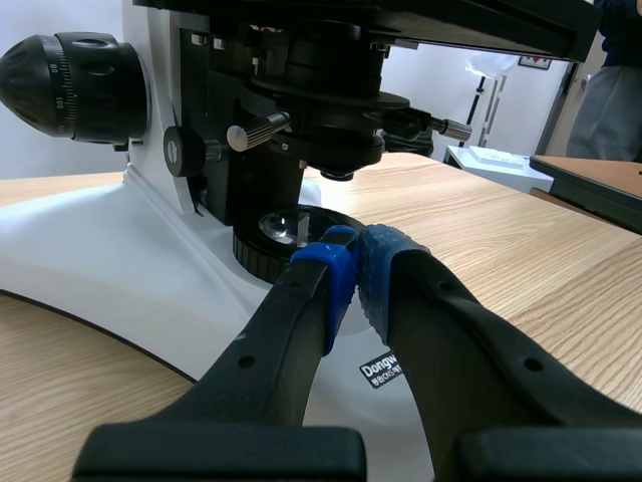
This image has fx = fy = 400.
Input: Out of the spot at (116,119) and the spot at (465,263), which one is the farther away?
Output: spot at (465,263)
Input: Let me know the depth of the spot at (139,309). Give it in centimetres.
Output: 18.0
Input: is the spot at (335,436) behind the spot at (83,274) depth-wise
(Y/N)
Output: N
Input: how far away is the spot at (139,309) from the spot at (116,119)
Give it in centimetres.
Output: 9.8
